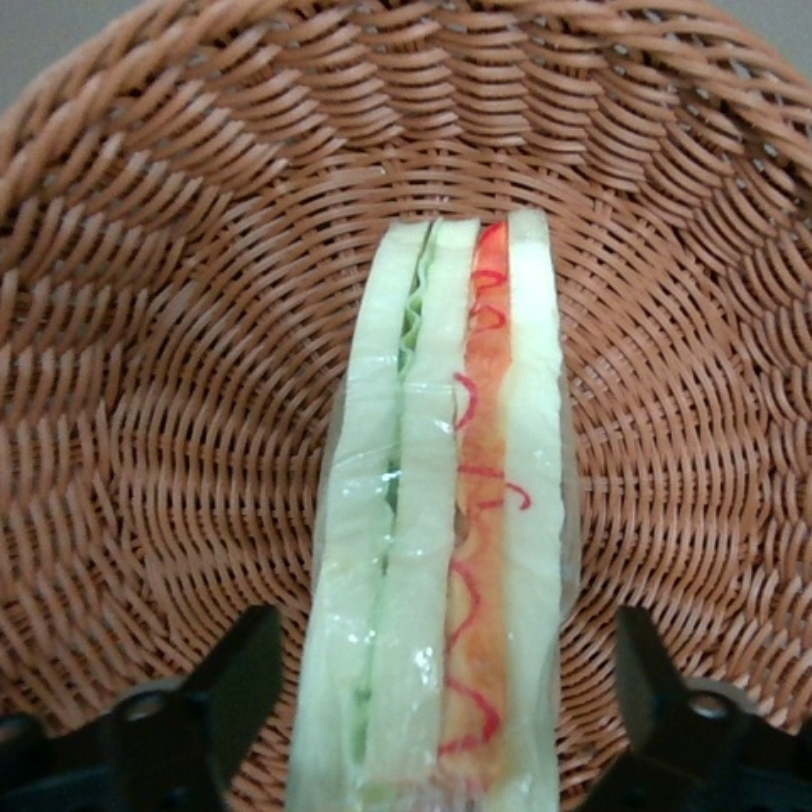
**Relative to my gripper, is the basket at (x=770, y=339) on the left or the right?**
From what I can see, right.

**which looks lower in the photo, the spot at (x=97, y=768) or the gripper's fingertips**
The spot at (x=97, y=768) is lower in the photo.

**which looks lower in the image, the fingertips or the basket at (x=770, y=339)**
The fingertips are lower in the image.

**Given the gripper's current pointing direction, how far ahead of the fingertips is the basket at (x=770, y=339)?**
About 2.0 inches.

